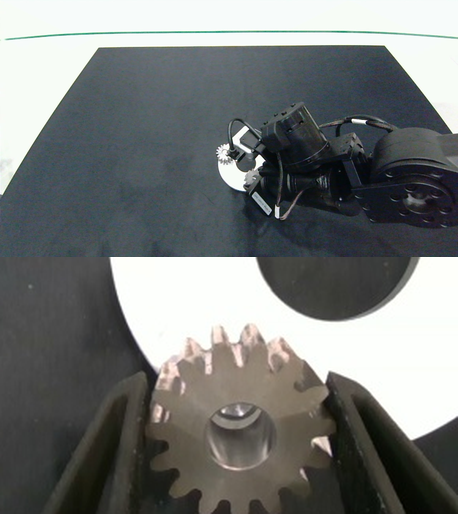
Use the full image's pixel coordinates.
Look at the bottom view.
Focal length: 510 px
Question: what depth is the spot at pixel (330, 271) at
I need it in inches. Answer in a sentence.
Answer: The spot at pixel (330, 271) appears at a camera distance of 6.5 inches.

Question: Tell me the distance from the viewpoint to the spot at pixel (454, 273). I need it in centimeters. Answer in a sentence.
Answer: The range from the camera to the spot at pixel (454, 273) is 16.1 centimeters.

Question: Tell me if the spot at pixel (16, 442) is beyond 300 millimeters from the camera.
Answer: no

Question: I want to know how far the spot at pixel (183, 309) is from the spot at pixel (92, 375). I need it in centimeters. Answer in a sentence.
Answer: The distance of the spot at pixel (183, 309) from the spot at pixel (92, 375) is about 3.8 centimeters.

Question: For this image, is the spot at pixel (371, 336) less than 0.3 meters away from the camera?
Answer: yes

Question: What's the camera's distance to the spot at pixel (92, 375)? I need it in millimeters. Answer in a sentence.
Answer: The range from the camera to the spot at pixel (92, 375) is 167 millimeters.

